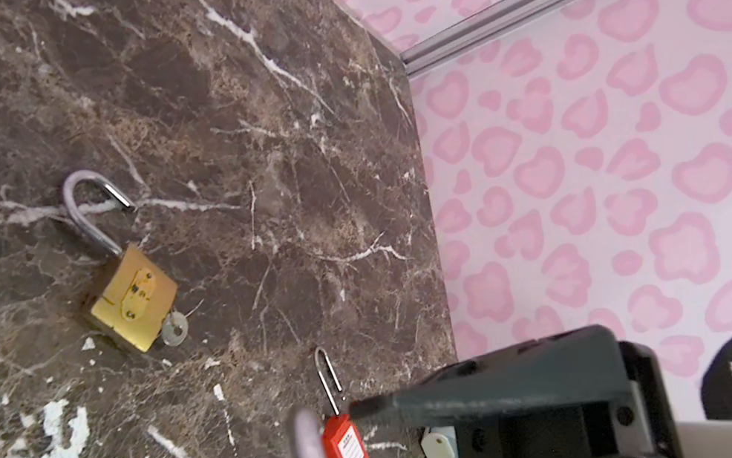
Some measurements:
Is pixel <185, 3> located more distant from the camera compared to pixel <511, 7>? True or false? false
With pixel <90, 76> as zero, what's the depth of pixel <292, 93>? 8 in
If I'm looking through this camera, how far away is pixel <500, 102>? 32 in
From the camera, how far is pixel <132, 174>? 12 in
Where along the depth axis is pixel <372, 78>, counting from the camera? 27 in
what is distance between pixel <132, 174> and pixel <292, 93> 9 in
